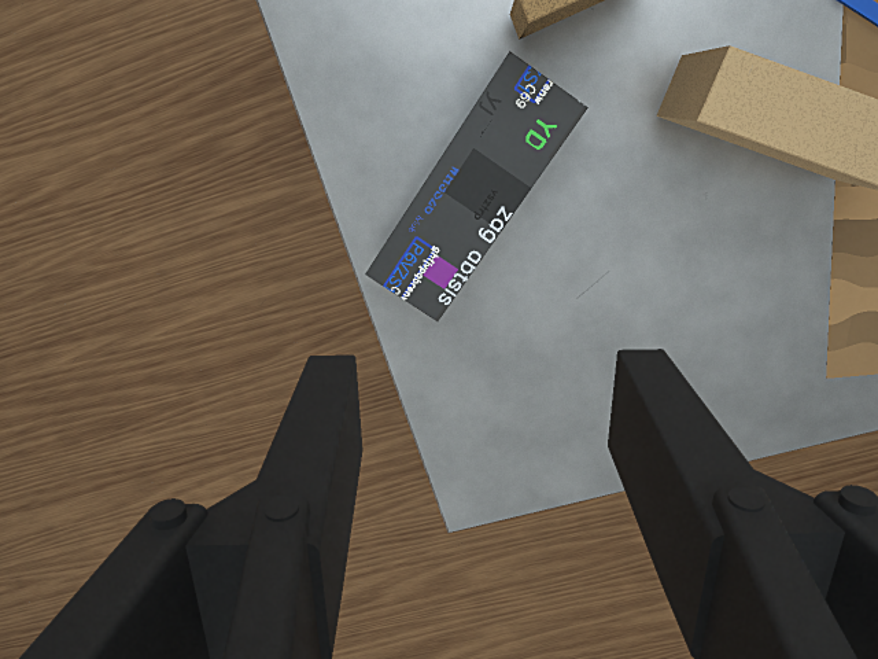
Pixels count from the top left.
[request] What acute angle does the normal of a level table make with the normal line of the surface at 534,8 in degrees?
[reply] 1
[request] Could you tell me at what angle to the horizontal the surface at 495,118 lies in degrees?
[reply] 0
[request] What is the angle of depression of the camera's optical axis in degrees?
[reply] 72
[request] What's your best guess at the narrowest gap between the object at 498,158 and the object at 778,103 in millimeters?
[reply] 54
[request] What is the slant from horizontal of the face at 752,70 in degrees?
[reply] 0
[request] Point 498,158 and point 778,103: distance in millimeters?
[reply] 160
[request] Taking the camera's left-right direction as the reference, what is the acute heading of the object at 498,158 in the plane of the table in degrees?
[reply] 56
